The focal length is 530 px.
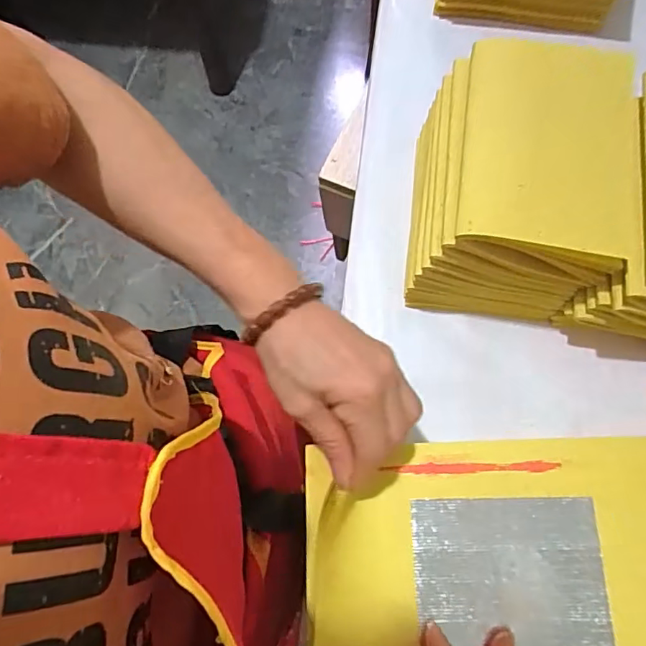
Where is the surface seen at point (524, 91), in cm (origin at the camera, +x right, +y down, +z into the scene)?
(14.4, -16.5, 38.0)

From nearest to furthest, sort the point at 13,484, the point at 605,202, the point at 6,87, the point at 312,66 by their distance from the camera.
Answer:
the point at 13,484
the point at 6,87
the point at 605,202
the point at 312,66

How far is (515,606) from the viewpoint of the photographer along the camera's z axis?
310 mm

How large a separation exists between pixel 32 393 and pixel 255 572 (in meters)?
0.214

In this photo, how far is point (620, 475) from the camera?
0.325m

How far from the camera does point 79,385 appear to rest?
0.155 m

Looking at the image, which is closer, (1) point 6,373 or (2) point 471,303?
(1) point 6,373

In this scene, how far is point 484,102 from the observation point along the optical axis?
0.383 metres

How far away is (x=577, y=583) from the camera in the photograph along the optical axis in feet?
1.023

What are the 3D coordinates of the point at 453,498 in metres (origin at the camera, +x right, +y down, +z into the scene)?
(0.081, 0.109, 0.330)

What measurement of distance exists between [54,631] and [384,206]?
422mm

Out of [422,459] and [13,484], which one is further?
[422,459]

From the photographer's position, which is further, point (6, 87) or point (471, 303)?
point (471, 303)

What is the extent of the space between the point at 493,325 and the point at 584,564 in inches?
7.17

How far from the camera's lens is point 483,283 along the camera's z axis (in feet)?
1.286

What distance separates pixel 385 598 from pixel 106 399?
0.229m

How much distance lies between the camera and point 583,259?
33.9 centimetres

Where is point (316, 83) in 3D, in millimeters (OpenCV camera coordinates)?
(-21, -755, 1679)

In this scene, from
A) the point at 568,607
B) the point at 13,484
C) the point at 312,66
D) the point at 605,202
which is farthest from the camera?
the point at 312,66

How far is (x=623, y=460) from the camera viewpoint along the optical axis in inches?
12.92

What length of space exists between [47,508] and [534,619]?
0.942 ft

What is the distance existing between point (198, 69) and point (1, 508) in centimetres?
183.7

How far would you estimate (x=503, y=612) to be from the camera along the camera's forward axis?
0.309 metres
